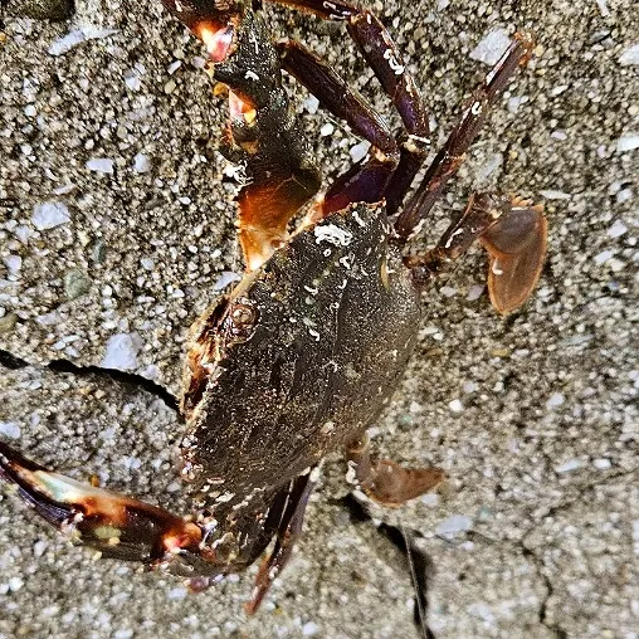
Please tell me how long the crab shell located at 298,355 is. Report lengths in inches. I'd say 2.8 inches.
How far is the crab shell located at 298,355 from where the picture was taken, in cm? Close to 25.5 centimetres.
